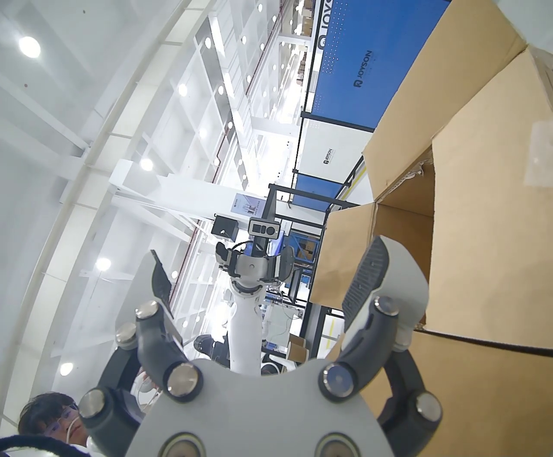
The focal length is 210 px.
> Compute the depth of pixel x=408, y=153 in camera coordinates.
301 mm
> Is pixel x=404, y=284 nearer to the point the photo was taken from than pixel x=346, y=31? Yes or no?
Yes
> Please report the distance between the lens and pixel x=430, y=328.
184 mm
> Depth comparison between pixel x=265, y=266 and pixel x=278, y=144: which is farther?
Pixel x=278, y=144
> Is the camera more than 200 mm away from pixel x=398, y=196? Yes or no?
Yes
